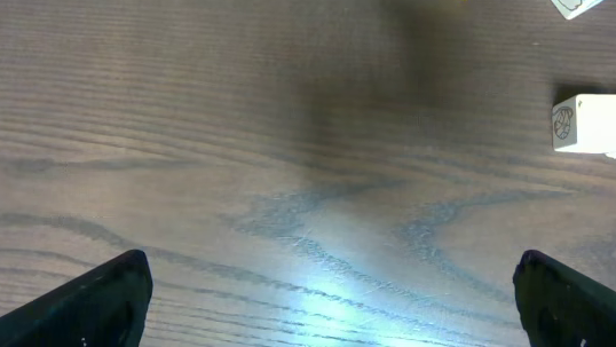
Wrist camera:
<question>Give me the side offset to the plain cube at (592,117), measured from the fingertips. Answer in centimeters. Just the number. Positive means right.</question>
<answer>14.9</answer>
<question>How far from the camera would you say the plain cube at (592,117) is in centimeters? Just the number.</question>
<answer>20.7</answer>
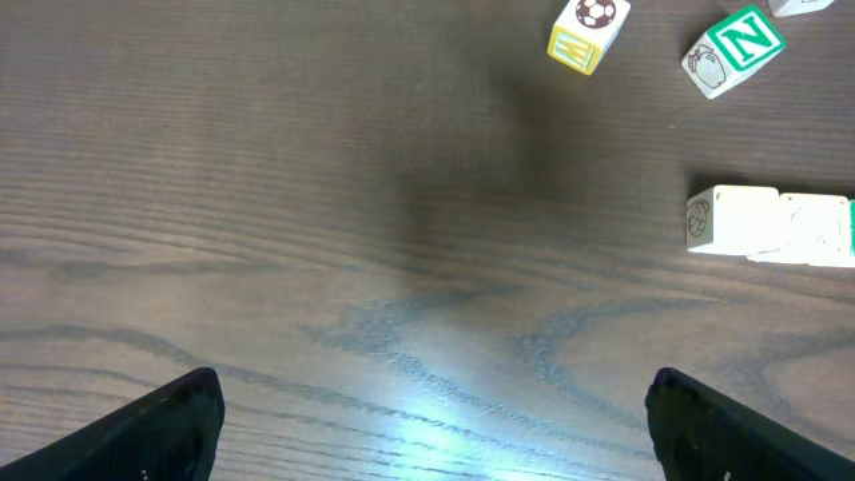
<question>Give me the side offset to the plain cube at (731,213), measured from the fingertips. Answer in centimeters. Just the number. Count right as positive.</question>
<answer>14.6</answer>
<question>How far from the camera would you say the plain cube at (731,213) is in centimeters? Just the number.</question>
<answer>20.8</answer>
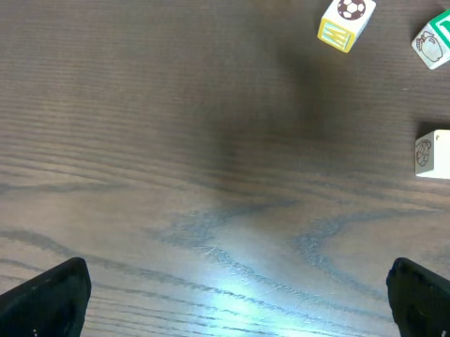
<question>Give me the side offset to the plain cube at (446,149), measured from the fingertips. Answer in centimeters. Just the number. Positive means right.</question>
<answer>14.6</answer>
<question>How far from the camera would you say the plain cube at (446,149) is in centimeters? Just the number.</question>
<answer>20.8</answer>
